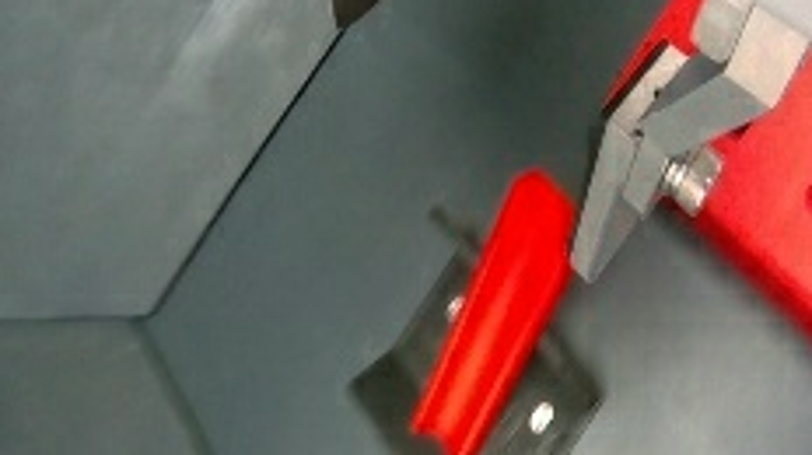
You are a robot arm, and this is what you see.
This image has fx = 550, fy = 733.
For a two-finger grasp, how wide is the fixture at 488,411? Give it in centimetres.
Roughly 4.7 centimetres
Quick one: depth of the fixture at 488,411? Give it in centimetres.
Roughly 30.1 centimetres
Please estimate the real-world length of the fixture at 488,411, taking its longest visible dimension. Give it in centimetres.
Roughly 15.2 centimetres
